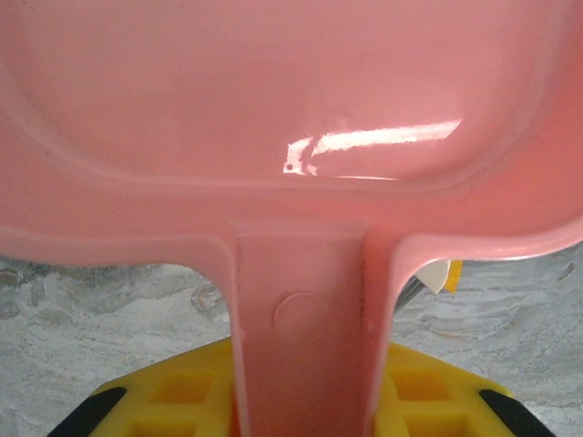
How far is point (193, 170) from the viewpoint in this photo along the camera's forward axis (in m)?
0.085

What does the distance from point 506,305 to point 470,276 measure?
1.60 inches

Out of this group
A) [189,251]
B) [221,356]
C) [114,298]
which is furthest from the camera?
[114,298]

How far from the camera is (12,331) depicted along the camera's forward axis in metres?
0.295

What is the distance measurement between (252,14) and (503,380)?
1.152 ft

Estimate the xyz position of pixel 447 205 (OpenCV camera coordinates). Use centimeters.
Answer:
(3.1, -0.3, 7.3)

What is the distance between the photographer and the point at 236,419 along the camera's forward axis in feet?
0.201

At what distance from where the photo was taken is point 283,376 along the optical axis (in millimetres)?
62

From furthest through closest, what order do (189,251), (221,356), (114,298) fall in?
(114,298), (221,356), (189,251)

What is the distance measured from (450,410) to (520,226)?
0.109 ft

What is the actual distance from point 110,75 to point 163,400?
0.068m

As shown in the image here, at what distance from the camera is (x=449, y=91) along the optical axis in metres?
0.084

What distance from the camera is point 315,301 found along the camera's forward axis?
0.060 m

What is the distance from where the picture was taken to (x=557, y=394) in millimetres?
307

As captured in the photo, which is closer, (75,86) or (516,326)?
(75,86)

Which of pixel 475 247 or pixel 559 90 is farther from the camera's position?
pixel 559 90

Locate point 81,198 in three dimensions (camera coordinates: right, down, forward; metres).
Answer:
(-0.042, -0.004, 0.069)

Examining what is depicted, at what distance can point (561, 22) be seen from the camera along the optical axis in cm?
7.9

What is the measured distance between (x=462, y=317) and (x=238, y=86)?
0.313 meters

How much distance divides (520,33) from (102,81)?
0.095 metres

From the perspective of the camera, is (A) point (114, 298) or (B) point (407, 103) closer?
(B) point (407, 103)

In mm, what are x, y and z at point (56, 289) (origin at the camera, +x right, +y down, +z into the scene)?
(-206, 60, 306)

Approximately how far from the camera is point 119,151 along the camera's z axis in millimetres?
82
